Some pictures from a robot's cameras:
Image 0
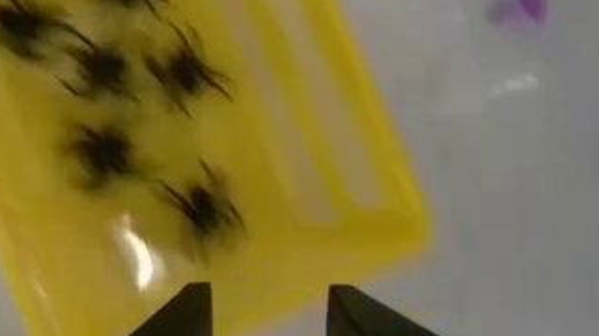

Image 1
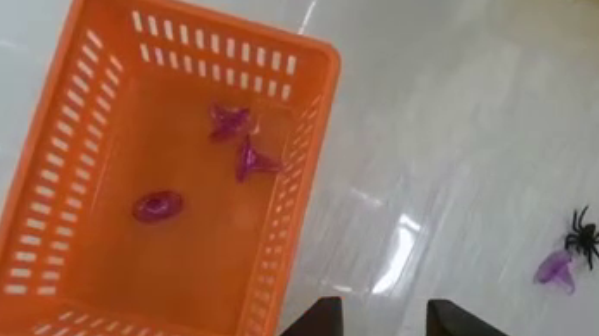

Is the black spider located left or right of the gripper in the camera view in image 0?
left
